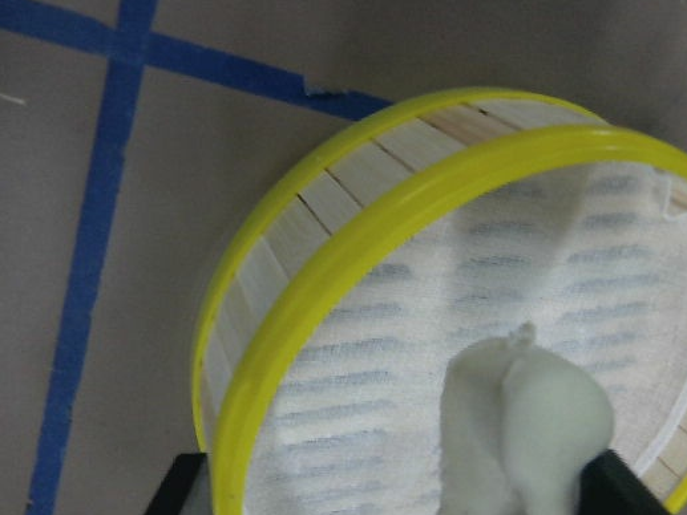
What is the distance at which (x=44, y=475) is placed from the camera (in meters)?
0.232

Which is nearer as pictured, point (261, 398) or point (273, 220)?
point (261, 398)

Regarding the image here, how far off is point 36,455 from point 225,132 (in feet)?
0.455

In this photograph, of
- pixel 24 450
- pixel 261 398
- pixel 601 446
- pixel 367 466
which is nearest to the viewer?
pixel 601 446

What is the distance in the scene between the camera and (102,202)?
0.196 meters

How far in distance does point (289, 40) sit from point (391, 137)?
0.147 feet

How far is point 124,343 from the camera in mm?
220

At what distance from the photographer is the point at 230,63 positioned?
19.1 centimetres

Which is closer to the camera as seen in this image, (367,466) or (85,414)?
(85,414)

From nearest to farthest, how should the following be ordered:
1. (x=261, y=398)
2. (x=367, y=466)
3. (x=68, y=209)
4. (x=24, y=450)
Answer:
(x=261, y=398) → (x=68, y=209) → (x=24, y=450) → (x=367, y=466)

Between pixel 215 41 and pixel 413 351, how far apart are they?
13.0 centimetres

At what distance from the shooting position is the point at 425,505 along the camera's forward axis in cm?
27.4

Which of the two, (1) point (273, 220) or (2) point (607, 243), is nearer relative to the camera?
(1) point (273, 220)

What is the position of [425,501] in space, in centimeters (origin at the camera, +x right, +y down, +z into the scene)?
(3.6, 10.7, 27.3)

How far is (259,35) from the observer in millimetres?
191

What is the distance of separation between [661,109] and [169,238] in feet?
0.684

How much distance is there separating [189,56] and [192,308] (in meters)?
0.088

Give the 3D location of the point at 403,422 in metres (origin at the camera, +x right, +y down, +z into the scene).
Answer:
(0.024, 0.066, 0.249)

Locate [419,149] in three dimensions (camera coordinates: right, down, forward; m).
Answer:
(0.023, -0.032, 0.182)

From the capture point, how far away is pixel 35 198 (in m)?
0.189

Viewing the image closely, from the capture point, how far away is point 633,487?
4.95 inches

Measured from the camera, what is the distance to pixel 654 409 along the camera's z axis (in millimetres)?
287

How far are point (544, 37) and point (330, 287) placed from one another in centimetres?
13.5
